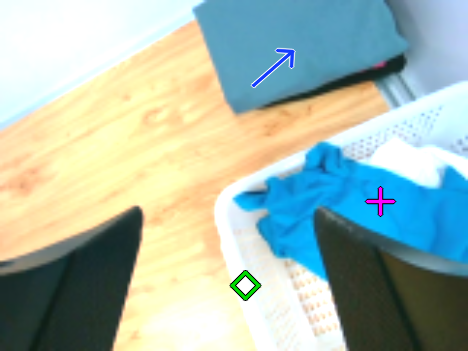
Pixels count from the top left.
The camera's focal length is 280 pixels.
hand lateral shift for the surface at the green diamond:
right: 1.8 cm
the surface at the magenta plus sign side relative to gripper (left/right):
right
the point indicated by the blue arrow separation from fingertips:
31.0 cm
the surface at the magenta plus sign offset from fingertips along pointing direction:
11.5 cm
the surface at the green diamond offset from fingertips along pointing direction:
3.1 cm
